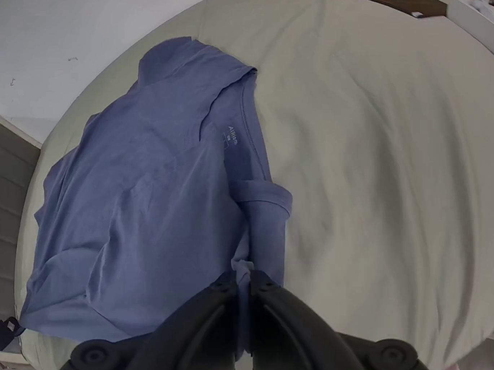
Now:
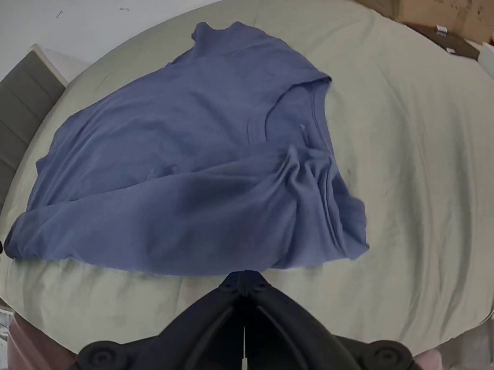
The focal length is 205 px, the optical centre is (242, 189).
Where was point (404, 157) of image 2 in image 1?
[390, 186]
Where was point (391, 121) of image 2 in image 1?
[369, 137]
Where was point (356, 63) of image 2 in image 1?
[315, 63]
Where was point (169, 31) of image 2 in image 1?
[121, 68]
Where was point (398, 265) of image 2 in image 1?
[389, 321]
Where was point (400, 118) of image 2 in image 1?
[380, 129]
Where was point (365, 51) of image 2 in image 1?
[324, 42]
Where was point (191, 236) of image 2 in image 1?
hidden
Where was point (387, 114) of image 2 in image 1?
[363, 128]
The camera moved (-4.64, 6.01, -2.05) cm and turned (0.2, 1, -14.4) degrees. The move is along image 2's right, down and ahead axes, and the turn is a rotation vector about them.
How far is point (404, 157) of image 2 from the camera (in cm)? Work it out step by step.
Match in image 1: (390, 186)
Lens distortion: too large to triangulate
Depth by eye ~ 16.2 cm
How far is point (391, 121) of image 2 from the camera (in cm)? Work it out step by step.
Match in image 1: (369, 137)
Lens distortion: too large to triangulate
Depth by eye ~ 18.4 cm
